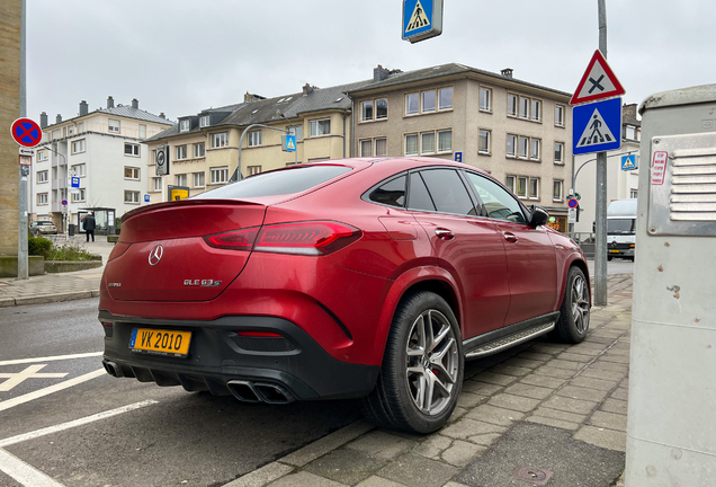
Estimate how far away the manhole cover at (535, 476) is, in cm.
265.4
